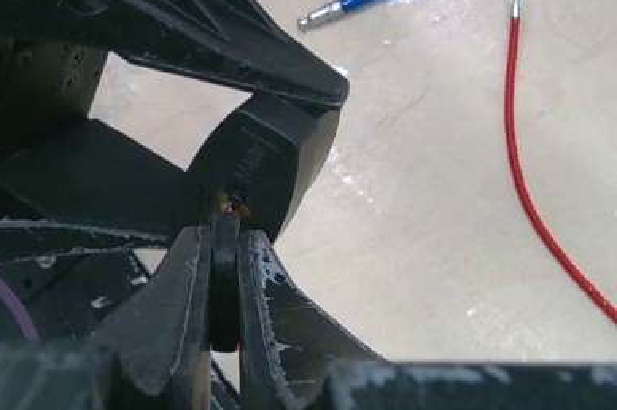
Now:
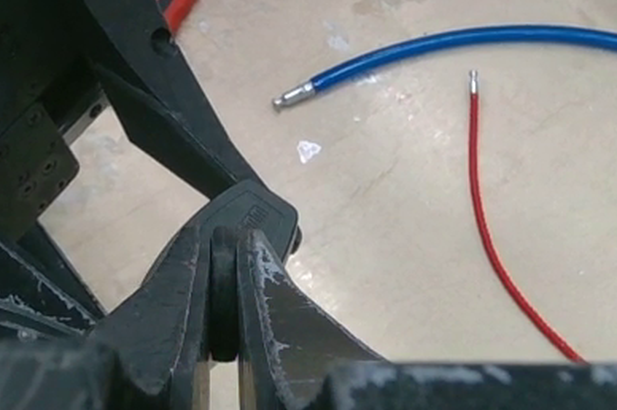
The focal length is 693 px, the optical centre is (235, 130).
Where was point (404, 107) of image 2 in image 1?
[439, 30]
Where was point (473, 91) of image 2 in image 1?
[514, 15]
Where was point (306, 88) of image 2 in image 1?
[334, 7]
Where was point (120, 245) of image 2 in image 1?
hidden
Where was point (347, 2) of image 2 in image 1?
out of view
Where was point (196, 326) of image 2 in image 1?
on the gripper
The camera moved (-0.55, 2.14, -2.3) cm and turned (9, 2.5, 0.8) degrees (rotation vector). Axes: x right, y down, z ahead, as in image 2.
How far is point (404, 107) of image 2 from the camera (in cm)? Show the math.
In image 1: (439, 30)
Lens distortion: small
With the camera's turn undone = (439, 30) rotated by (-9, -2.5, -0.8) degrees = (404, 138)
Parallax in y = 138 - 107 = 31 px
Pixels from centre = 138 - 130 = 8 px
Depth = (focal length * move down - pixels from centre * move ahead) / parallax = (693 * 2.14 - 8 * (-2.3)) / 31 = (1483.02 - (-18.4)) / 31 = 1501.42 / 31 = 48.4 cm
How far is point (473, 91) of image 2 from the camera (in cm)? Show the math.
In image 1: (514, 15)
Lens distortion: small
With the camera's turn undone = (514, 15) rotated by (-9, -2.5, -0.8) degrees = (475, 122)
Parallax in y = 122 - 91 = 31 px
Pixels from centre = 122 - 130 = -8 px
Depth = (focal length * move down - pixels from centre * move ahead) / parallax = (693 * 2.14 - (-8) * (-2.3)) / 31 = (1483.02 - 18.4) / 31 = 1464.62 / 31 = 47.2 cm
